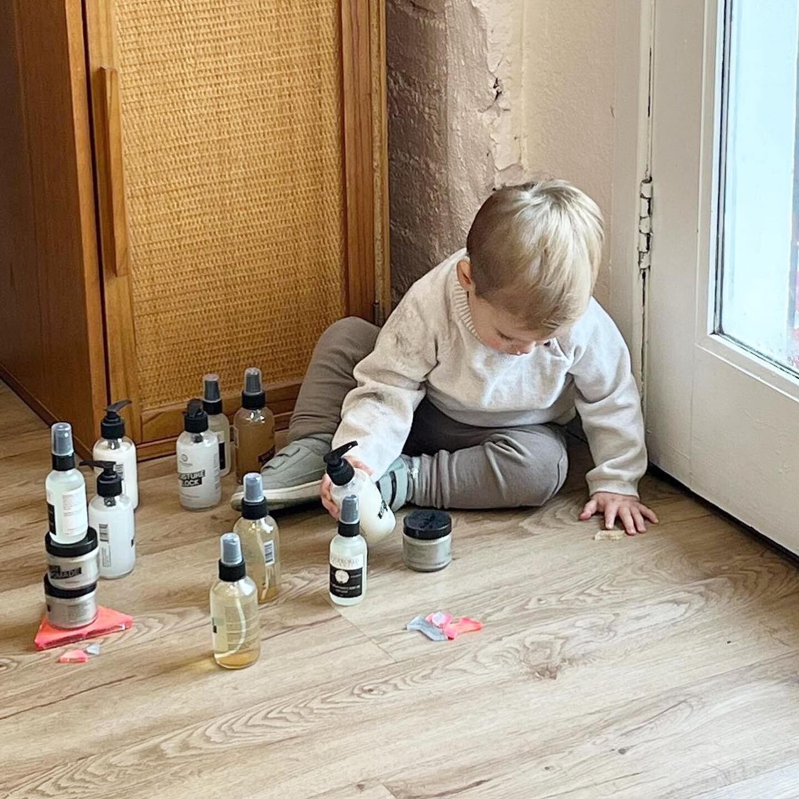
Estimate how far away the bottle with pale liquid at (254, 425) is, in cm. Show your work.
Edge pixels: (251, 367), (255, 472)
Actual size ≈ 16.4 cm
Apparent size = √((255 - 251)² + (472 - 367)²) = 105 px
Focal length ≈ 1380 px
Depth = focal length × actual size / apparent size = 1380 × 16.4 / 105 = 215.5 cm
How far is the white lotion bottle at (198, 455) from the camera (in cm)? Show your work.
Edge pixels: (194, 401), (200, 511)
Actual size ≈ 16.3 cm
Apparent size = √((200 - 194)² + (511 - 401)²) = 110 px
Depth = focal length × actual size / apparent size = 1380 × 16.3 / 110 = 204.5 cm
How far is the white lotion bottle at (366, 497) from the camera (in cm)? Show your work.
Edge pixels: (333, 449), (381, 540)
Actual size ≈ 14.2 cm
Apparent size = √((381 - 333)² + (540 - 449)²) = 103 px
Depth = focal length × actual size / apparent size = 1380 × 14.2 / 103 = 190.3 cm
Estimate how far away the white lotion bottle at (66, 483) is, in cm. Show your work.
Edge pixels: (60, 422), (69, 544)
Actual size ≈ 15.6 cm
Apparent size = √((69 - 60)² + (544 - 422)²) = 122 px
Depth = focal length × actual size / apparent size = 1380 × 15.6 / 122 = 176.5 cm
